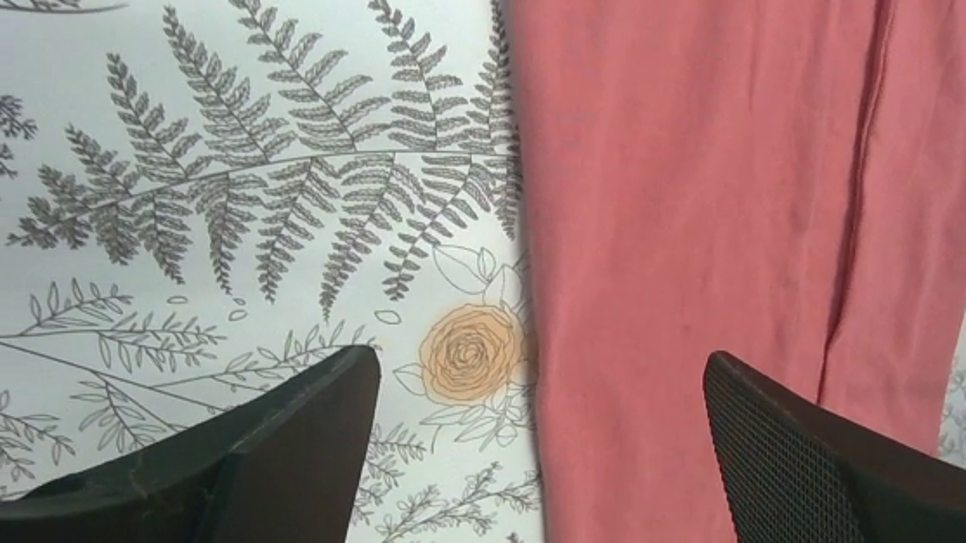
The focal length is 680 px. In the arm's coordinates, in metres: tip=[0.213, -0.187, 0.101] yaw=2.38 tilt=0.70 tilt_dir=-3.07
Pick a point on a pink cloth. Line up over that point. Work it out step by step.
Pink cloth: at (760, 44)
Spot straight below the gripper: (406, 252)
Offset right in the picture: about 0.139 m
Offset up in the picture: about 0.062 m
Picture right, in the arm's axes = (cos(yaw), sin(yaw)) = (cos(2.38), sin(2.38)) = (-0.724, 0.690)
Picture up, in the arm's axes = (-sin(yaw), cos(yaw)) = (-0.690, -0.724)
Move = offset right * picture right + offset up * picture up = 0.139 * (-0.724, 0.690) + 0.062 * (-0.690, -0.724) = (-0.143, 0.051) m
Goal = tip + move = (0.213, -0.187) + (-0.143, 0.051) = (0.070, -0.136) m
Length of the move = sqrt((-0.143)^2 + 0.051^2) = 0.152 m
Already lined up (within 0.02 m)? 0.152 >= 0.02, so no
